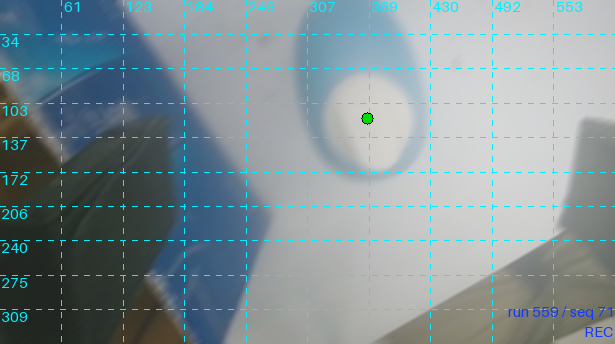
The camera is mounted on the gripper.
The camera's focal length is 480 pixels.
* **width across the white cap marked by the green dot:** 3.4 cm
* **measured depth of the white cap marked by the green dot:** 16.8 cm
